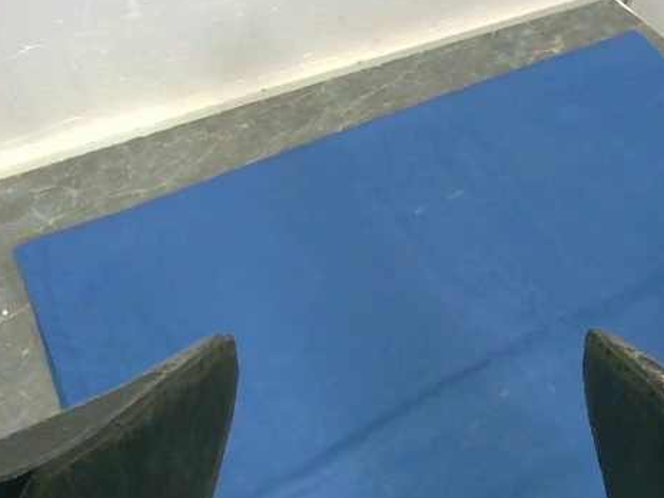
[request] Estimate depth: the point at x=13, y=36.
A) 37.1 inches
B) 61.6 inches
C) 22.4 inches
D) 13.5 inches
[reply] C
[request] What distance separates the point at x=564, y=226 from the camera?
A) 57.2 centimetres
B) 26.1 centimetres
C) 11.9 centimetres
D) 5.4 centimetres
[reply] A
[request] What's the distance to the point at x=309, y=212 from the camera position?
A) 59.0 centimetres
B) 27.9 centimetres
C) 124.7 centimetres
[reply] A
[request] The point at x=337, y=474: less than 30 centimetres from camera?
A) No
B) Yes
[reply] A
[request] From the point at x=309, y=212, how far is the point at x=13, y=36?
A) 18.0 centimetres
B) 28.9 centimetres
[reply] B
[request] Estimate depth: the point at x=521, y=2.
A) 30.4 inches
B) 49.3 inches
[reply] A
